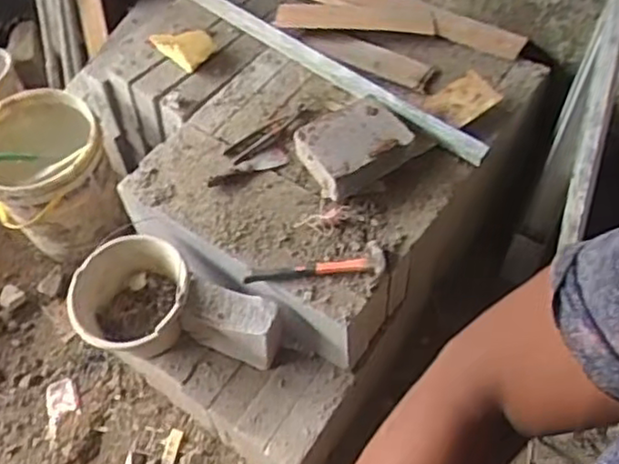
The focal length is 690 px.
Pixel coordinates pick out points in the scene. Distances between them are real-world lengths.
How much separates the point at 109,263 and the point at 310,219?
0.434 meters

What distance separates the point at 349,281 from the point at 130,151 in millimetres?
916

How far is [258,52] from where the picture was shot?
166.2cm

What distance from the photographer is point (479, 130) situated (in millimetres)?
1457

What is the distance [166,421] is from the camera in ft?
5.190

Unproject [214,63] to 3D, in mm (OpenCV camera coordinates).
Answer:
(-226, -400, 1632)

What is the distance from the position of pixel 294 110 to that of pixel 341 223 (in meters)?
0.317

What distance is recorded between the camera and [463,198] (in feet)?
4.691

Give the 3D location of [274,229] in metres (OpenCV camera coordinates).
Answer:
(-0.069, -0.005, 1.368)

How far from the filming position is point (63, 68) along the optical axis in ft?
7.100

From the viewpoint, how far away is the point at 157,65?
1.616 meters

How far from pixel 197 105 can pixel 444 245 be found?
639 millimetres

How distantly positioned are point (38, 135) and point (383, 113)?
876 millimetres

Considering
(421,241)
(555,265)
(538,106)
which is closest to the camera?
(555,265)

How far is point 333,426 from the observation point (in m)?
1.396

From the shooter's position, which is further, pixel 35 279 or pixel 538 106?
pixel 35 279

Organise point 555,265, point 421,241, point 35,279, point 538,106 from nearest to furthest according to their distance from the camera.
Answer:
1. point 555,265
2. point 421,241
3. point 538,106
4. point 35,279

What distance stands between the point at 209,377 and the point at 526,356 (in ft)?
3.618

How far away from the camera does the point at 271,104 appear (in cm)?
156.1

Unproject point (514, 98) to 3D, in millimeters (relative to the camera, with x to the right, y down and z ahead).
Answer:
(442, -287, 1492)

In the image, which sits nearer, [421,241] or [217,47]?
[421,241]

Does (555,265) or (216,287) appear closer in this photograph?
(555,265)

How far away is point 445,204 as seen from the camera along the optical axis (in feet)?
4.549
